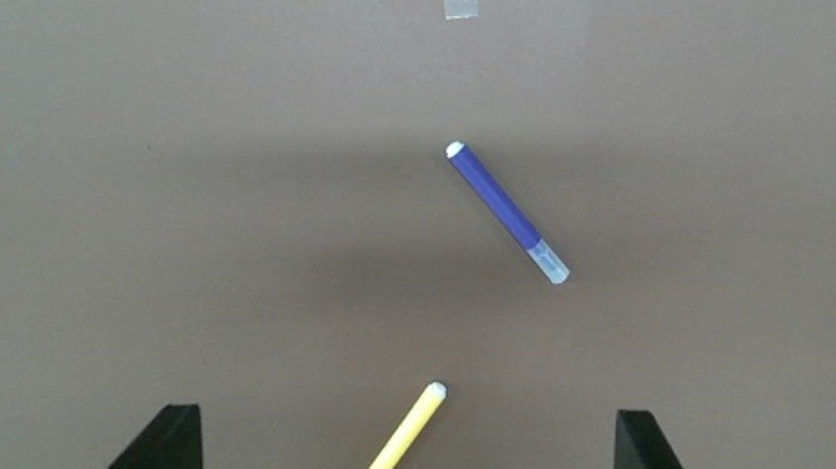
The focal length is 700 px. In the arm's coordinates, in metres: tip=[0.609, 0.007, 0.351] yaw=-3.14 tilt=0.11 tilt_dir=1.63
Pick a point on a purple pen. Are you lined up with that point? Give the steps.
Purple pen: at (508, 211)
Going straight down, the gripper lands at: (437, 148)
Error right in the picture ≈ 0.051 m
Error up in the picture ≈ -0.047 m
Picture right, in the arm's axes = (cos(yaw), sin(yaw)) = (cos(-3.14), sin(-3.14)) = (-1.000, -0.002)
Picture up, in the arm's axes = (-sin(yaw), cos(yaw)) = (0.002, -1.000)
Move = error right × picture right + error up × picture up = 0.051 × (-1.000, -0.002) + (-0.047) × (0.002, -1.000) = (-0.051, 0.047) m
Target = tip + move = (0.609, 0.007) + (-0.051, 0.047) = (0.558, 0.054) m
Distance to move = √((-0.051)² + 0.047²) = 0.069 m
Lined up (within 0.02 m)? 0.069 ≥ 0.02, so no
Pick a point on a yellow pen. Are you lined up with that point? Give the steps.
Yellow pen: at (394, 448)
Going straight down, the gripper lands at: (437, 148)
Error right in the picture ≈ -0.040 m
Error up in the picture ≈ -0.238 m
Picture right, in the arm's axes = (cos(yaw), sin(yaw)) = (cos(-3.14), sin(-3.14)) = (-1.000, -0.002)
Picture up, in the arm's axes = (-sin(yaw), cos(yaw)) = (0.002, -1.000)
Move = error right × picture right + error up × picture up = -0.040 × (-1.000, -0.002) + (-0.238) × (0.002, -1.000) = (0.040, 0.238) m
Target = tip + move = (0.609, 0.007) + (0.040, 0.238) = (0.649, 0.245) m
Distance to move = √(0.040² + 0.238²) = 0.241 m
Lined up (within 0.02 m)? 0.241 ≥ 0.02, so no
